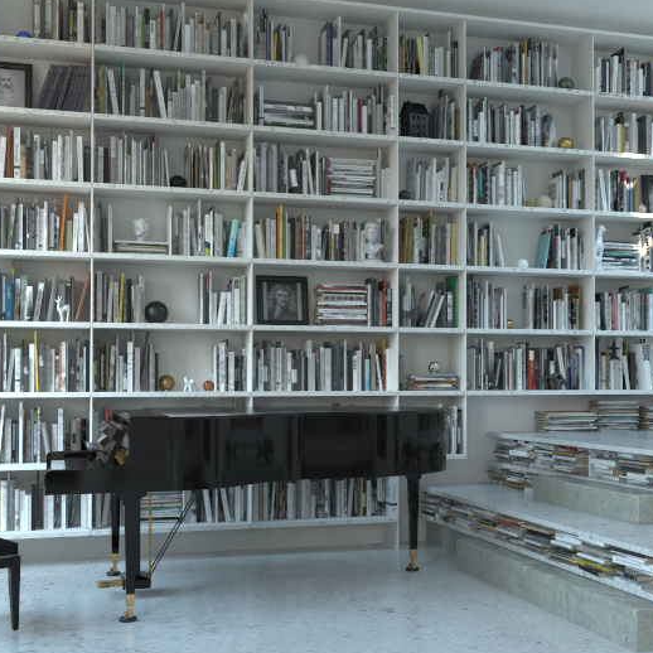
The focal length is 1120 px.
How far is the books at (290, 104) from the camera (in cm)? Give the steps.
Edge pixels: (262, 102), (310, 107)
True span ≈ 27.7 cm
Span in the image = √((310 − 262)² + (107 − 102)²) = 48 px
Distance from the camera = focal length × true span ÷ span in the image = 1120 × 27.7 ÷ 48 = 646.3 cm
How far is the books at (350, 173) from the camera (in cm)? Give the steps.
Edge pixels: (328, 172), (374, 171)
True span ≈ 27.0 cm
Span in the image = √((374 − 328)² + (172 − 171)²) = 46 px
Distance from the camera = focal length × true span ÷ span in the image = 1120 × 27.0 ÷ 46 = 657.4 cm
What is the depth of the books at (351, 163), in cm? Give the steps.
Edge pixels: (328, 163), (375, 164)
True span ≈ 28.0 cm
Span in the image = √((375 − 328)² + (164 − 163)²) = 47 px
Distance from the camera = focal length × true span ÷ span in the image = 1120 × 28.0 ÷ 47 = 667.2 cm
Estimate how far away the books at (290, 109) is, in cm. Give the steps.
Edge pixels: (262, 108), (312, 109)
True span ≈ 28.7 cm
Span in the image = √((312 − 262)² + (109 − 108)²) = 50 px
Distance from the camera = focal length × true span ÷ span in the image = 1120 × 28.7 ÷ 50 = 642.9 cm
